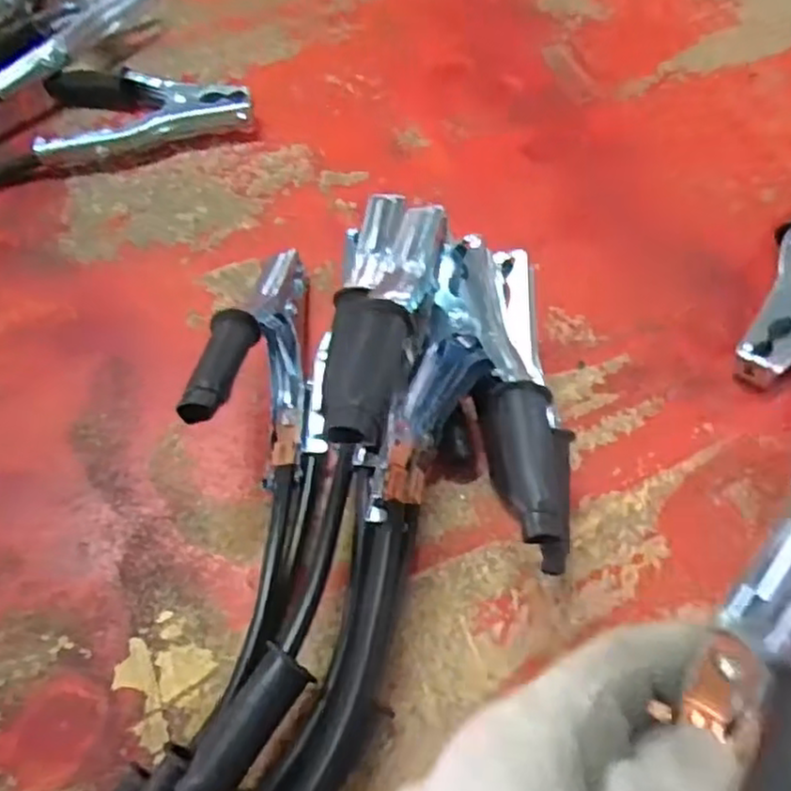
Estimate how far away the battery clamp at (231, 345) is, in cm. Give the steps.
Edge pixels: (278, 254), (269, 485)
Physical size ≈ 11.3 cm
Size in the image = sqrt((278 - 269)^2 + (485 - 254)^2) = 231 px
Focal length ≈ 700 px
Distance = focal length * physical size / size in the image = 700 * 11.3 / 231 = 34.2 cm
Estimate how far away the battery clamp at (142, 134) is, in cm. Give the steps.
Edge pixels: (53, 97), (249, 91)
Physical size ≈ 12.8 cm
Size in the image = sqrt((249 - 53)^2 + (97 - 91)^2) = 196 px
Distance = focal length * physical size / size in the image = 700 * 12.8 / 196 = 45.7 cm
